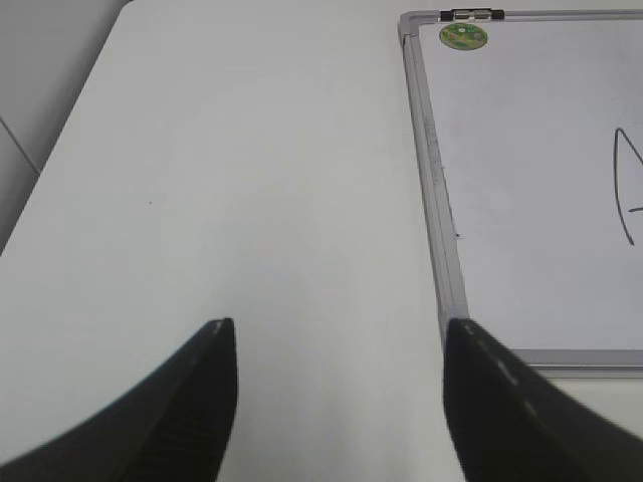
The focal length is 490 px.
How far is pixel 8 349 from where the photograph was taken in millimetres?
379

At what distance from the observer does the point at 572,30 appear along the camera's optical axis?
608 mm

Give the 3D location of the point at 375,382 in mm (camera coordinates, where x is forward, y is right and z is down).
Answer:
(353, 38, 112)

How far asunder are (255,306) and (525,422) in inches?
13.01

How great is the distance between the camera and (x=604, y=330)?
0.369 meters

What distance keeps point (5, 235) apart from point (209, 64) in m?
0.291

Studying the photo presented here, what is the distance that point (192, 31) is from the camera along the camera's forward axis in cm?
64.8

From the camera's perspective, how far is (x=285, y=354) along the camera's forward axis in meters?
0.368

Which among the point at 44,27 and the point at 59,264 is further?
the point at 44,27

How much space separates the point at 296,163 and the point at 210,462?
1.331 ft

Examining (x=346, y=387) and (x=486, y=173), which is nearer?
(x=346, y=387)

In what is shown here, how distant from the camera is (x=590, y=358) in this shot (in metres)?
0.356

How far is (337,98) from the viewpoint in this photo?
1.807 ft

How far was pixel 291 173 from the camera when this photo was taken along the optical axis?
0.483 m

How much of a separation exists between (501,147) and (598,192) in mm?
95

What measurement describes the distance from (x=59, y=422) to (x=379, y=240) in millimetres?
275

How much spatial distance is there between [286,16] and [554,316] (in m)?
0.502

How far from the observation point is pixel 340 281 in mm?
405

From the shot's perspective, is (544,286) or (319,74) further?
(319,74)

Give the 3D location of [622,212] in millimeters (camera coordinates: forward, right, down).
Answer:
(434, 262, -11)

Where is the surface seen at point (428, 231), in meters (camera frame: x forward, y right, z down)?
(0.432, 0.093, 0.006)
